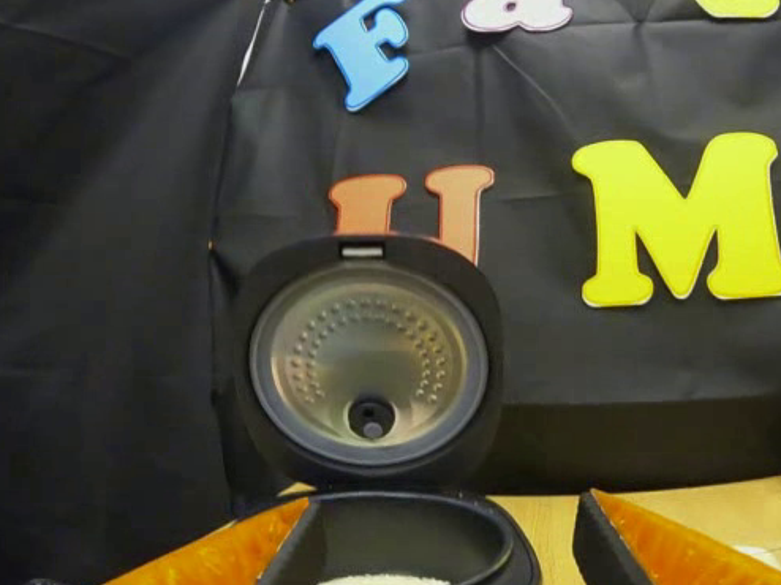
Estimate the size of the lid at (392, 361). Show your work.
Physical size ≈ 21.8 cm
Edges: (236, 363), (498, 360)
Size in the image = √((498 − 236)² + (363 − 360)²) = 262 px
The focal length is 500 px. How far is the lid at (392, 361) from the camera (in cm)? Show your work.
Distance from the camera = focal length × physical size / size in the image = 500 × 21.8 / 262 = 41.6 cm
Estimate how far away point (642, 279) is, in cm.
72.6
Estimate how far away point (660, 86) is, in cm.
72.5
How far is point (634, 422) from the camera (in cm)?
71.8
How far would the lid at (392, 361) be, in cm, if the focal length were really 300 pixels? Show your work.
Distance from the camera = focal length × physical size / size in the image = 300 × 21.8 / 262 = 25.0 cm
